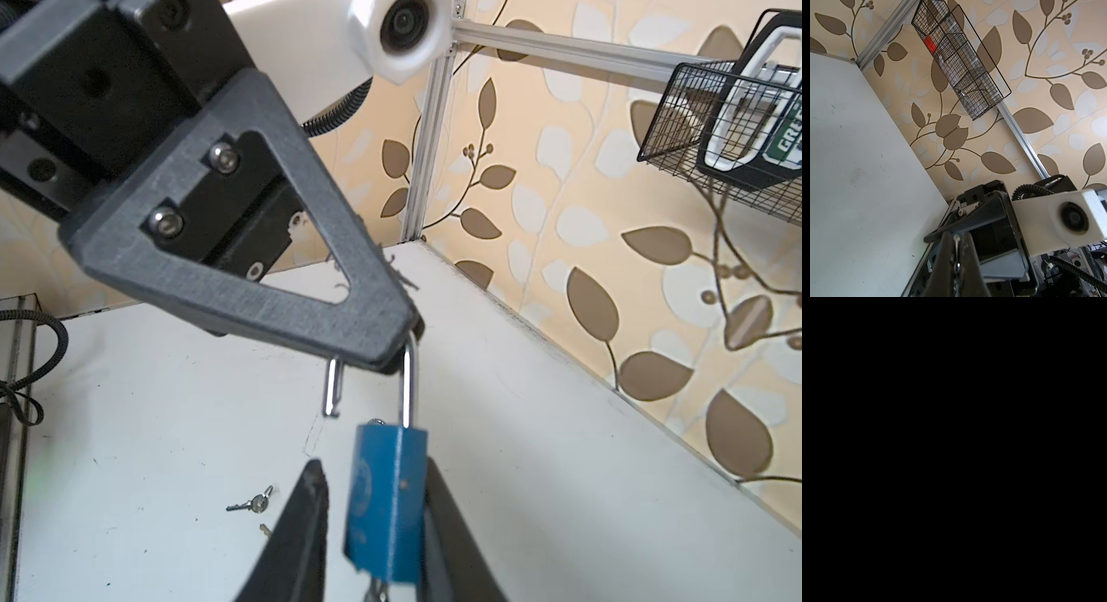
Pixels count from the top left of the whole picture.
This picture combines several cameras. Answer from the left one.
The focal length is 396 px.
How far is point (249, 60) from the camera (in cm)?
11.2
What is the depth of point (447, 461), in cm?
46.9
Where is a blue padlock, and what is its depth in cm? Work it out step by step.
Pixel: (387, 509)
Edges: (354, 455), (425, 461)
Apparent span = √((425 - 354)² + (461 - 455)²) = 71 px
Real span ≈ 1.5 cm
Distance from the camera = focal length × real span / apparent span = 396 × 1.5 / 71 = 8.4 cm
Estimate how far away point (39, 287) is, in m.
0.611
